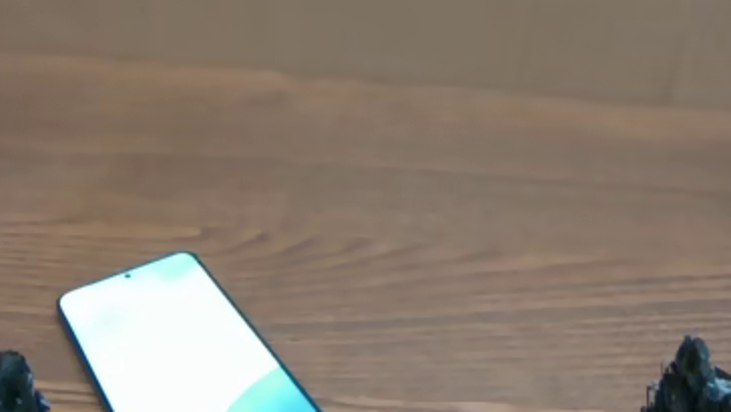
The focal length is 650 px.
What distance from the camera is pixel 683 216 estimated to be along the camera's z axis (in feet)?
1.523

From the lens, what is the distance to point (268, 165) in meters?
0.469

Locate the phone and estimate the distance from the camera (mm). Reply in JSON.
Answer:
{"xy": [199, 380], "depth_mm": 296}

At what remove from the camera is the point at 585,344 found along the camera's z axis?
349mm

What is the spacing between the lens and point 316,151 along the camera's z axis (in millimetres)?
492

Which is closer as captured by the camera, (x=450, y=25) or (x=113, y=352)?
(x=113, y=352)

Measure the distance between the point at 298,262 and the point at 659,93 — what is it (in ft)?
1.416

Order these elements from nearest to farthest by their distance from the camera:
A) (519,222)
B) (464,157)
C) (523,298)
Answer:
(523,298) → (519,222) → (464,157)

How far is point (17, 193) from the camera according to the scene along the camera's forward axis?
0.415m

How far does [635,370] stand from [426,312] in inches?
4.30

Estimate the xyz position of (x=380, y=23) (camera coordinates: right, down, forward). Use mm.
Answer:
(14, -168, 590)

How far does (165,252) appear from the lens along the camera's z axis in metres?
0.381

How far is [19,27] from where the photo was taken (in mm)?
589

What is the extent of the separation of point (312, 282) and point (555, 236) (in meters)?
0.166

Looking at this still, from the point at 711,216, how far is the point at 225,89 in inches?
15.71

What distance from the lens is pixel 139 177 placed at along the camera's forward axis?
1.453 feet

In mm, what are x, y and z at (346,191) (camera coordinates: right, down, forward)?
(-13, -10, 451)

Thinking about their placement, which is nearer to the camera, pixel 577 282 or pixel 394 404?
pixel 394 404
